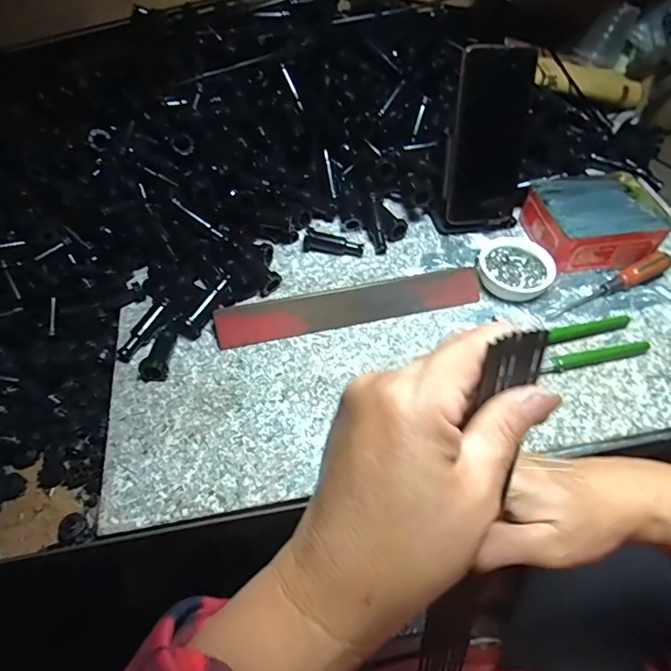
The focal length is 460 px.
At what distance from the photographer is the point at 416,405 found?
0.154 m

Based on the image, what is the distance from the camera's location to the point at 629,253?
0.491 meters

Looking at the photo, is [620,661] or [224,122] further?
[224,122]

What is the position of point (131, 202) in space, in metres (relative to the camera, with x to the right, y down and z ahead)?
(-0.208, -0.135, 0.473)

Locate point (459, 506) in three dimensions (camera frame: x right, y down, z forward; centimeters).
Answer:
(4.1, 5.6, 15.3)

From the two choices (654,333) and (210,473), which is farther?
(654,333)

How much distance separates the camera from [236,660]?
0.159 meters

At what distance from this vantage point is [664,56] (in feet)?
2.102

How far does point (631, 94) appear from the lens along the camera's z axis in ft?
2.230

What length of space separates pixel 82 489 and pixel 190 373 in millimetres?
126

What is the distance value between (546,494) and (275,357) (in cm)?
25.5

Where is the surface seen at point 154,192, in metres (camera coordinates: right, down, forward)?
(-0.193, -0.153, 0.496)

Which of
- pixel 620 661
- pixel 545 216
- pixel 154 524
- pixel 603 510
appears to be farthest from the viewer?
pixel 545 216

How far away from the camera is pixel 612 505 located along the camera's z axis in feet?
0.851

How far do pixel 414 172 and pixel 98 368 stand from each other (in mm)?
394

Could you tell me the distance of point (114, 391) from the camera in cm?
41.0

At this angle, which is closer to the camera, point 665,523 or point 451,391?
point 451,391

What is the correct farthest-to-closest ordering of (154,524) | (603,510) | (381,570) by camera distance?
(154,524)
(603,510)
(381,570)

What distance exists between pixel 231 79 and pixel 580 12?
46.3 centimetres

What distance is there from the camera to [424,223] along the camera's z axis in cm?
54.8

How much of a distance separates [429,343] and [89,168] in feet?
1.298

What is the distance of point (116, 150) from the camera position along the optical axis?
0.497 metres

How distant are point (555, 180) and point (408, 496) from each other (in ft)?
1.623
